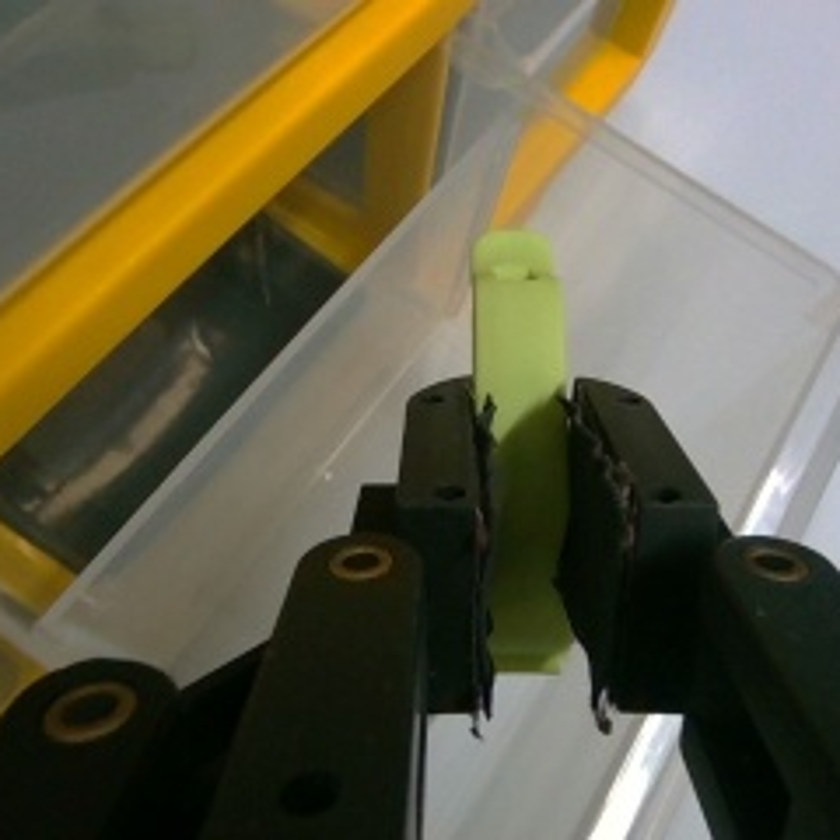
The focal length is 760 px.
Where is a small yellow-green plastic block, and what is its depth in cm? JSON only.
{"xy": [516, 285], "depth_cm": 9.8}
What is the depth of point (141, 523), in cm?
9.8
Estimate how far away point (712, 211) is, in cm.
13.3
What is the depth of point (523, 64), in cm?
14.3
